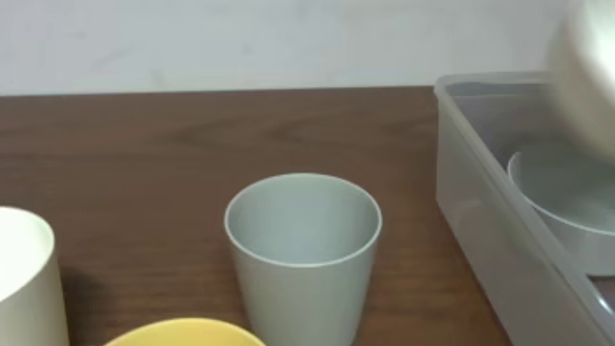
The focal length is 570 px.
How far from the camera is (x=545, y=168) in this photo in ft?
1.387

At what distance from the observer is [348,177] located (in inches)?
18.62

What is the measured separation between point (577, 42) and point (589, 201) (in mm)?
171

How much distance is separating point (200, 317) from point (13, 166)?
236 millimetres

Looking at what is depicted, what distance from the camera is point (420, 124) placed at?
0.554 meters

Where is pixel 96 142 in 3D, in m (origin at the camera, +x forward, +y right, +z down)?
(0.520, -0.176, -0.026)

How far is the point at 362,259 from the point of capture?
0.269 m

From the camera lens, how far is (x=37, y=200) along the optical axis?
0.449 metres

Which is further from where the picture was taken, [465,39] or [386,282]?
[465,39]

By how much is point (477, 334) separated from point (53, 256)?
226mm

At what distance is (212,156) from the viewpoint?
1.641 ft

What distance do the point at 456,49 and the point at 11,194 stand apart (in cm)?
43.4

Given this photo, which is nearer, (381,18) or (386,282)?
(386,282)

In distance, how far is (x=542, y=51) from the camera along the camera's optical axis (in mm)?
614

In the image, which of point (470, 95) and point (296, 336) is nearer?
point (296, 336)

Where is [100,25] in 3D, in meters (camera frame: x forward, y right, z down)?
(0.568, -0.189, -0.137)

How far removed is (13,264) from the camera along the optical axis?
30.2 cm
